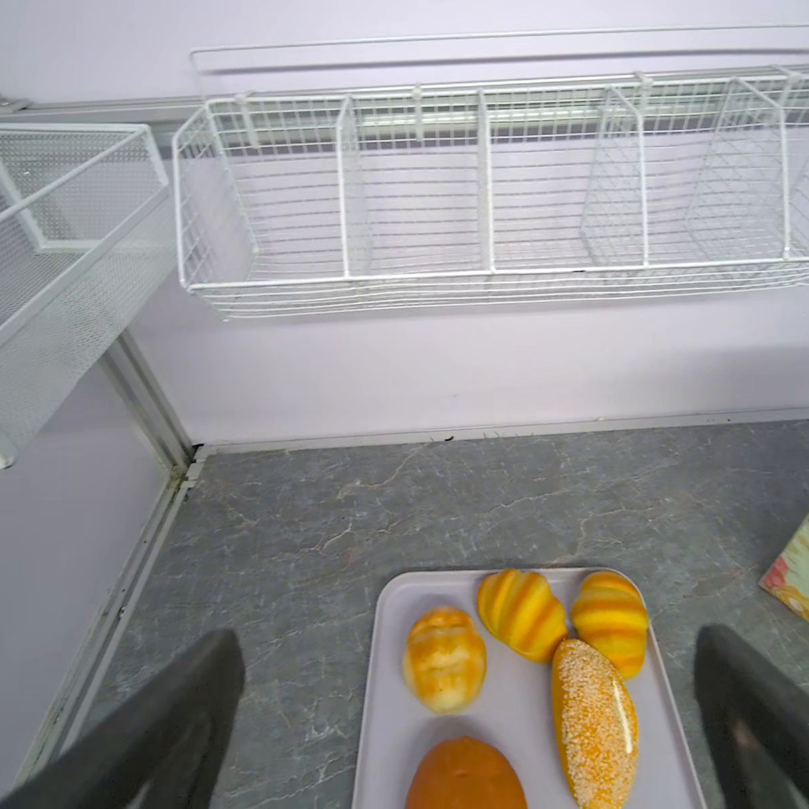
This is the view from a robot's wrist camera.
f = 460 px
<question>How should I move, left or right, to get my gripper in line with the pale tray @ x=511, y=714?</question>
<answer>right</answer>
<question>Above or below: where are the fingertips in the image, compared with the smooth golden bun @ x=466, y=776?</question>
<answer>Above</answer>
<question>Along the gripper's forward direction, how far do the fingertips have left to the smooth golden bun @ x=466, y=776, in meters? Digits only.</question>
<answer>0.124</answer>
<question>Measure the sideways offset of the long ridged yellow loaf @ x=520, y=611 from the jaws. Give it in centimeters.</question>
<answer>right by 6.0</answer>
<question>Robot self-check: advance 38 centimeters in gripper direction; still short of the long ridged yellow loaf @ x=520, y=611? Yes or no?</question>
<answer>No</answer>
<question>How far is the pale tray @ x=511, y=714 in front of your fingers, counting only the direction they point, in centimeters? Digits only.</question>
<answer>18.0</answer>
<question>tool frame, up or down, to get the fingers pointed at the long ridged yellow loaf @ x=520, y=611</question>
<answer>down</answer>
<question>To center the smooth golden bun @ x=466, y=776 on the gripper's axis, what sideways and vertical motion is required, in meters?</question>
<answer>right by 0.008 / down by 0.301</answer>
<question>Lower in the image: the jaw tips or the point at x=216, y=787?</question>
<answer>The point at x=216, y=787</answer>
